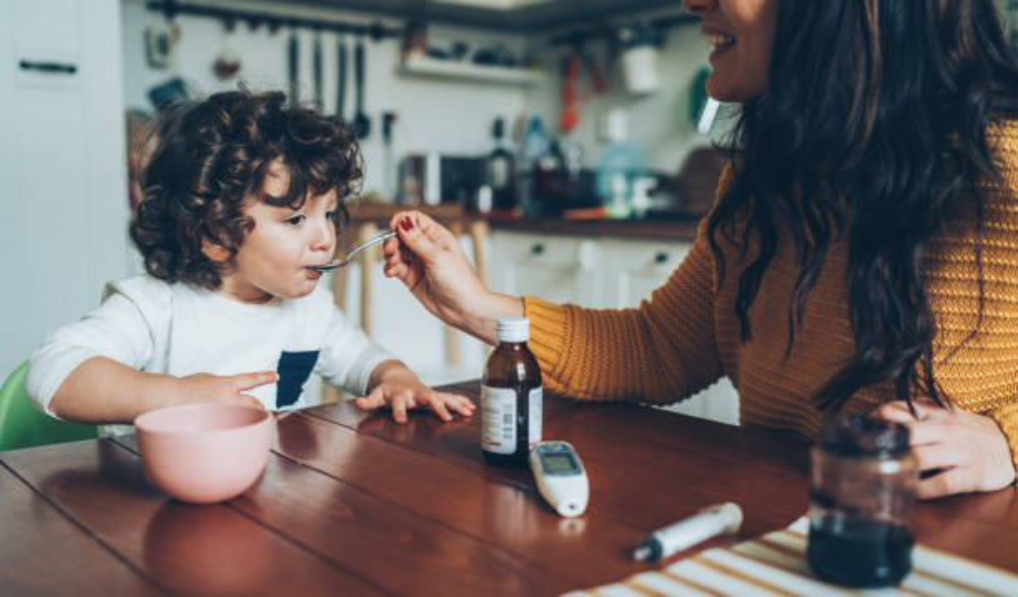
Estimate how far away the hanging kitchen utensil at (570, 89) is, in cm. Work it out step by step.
Opposite edges: (573, 54), (568, 133)
Actual size ≈ 35.3 cm
Size in the image = √((573 − 568)² + (133 − 54)²) = 79 px
Focal length ≈ 860 px
Depth = focal length × actual size / size in the image = 860 × 35.3 / 79 = 384.3 cm
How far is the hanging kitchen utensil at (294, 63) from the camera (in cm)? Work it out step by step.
Opposite edges: (293, 33), (293, 101)
Actual size ≈ 26.6 cm
Size in the image = 101 − 33 = 68 px
Depth = focal length × actual size / size in the image = 860 × 26.6 / 68 = 336.4 cm
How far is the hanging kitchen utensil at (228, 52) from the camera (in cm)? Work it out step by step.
Opposite edges: (226, 21), (226, 82)
Actual size ≈ 22.5 cm
Size in the image = 82 − 21 = 61 px
Depth = focal length × actual size / size in the image = 860 × 22.5 / 61 = 317.2 cm
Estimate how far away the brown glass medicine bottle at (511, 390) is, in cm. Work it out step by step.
Opposite edges: (511, 317), (511, 463)
Actual size ≈ 14.9 cm
Size in the image = 463 − 317 = 146 px
Depth = focal length × actual size / size in the image = 860 × 14.9 / 146 = 87.8 cm
